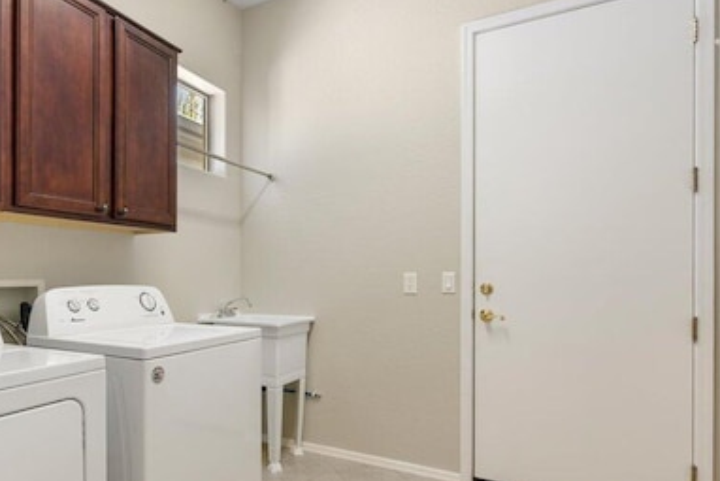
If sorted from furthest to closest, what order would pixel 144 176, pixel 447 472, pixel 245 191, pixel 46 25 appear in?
pixel 245 191
pixel 447 472
pixel 144 176
pixel 46 25

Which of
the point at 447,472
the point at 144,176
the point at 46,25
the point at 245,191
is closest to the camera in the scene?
the point at 46,25

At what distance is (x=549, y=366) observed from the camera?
96.1 inches

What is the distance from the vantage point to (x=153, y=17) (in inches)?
99.7

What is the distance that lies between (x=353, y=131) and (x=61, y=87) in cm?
165

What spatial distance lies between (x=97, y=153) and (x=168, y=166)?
404mm

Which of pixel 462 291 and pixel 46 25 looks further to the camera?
pixel 462 291

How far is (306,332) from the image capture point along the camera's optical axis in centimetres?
291

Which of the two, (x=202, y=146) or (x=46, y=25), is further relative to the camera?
(x=202, y=146)

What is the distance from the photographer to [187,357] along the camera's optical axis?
1508mm

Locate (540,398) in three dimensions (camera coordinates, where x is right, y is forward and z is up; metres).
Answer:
(0.84, 2.45, -0.77)

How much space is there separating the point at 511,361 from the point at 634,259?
0.70m

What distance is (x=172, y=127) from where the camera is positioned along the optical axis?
2189 mm

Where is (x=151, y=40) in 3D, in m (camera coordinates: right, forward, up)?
(-0.93, 2.11, 0.88)

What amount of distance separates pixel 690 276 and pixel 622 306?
270 mm

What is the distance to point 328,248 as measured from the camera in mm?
2940

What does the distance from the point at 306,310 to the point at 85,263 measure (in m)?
1.33

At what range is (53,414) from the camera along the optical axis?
3.46 ft

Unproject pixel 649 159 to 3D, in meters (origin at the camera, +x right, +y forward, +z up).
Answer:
(1.22, 2.34, 0.33)

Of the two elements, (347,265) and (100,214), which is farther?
(347,265)

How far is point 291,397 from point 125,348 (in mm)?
1736

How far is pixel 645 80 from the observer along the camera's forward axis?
238 centimetres

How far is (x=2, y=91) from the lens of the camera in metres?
1.43
